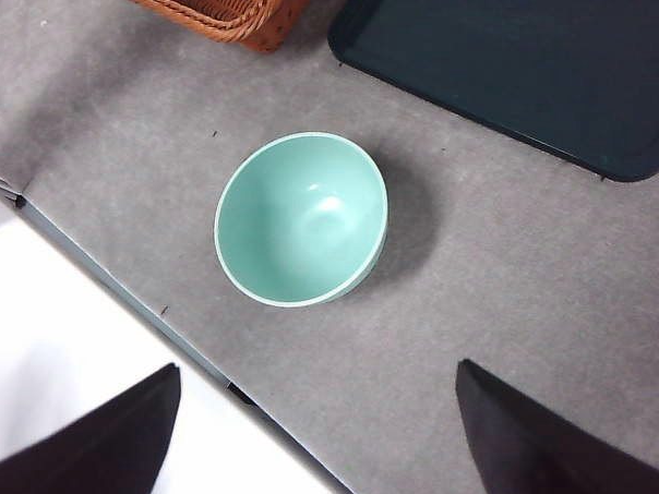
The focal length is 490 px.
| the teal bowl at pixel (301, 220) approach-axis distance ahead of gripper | 10 inches |
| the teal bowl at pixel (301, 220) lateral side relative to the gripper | left |
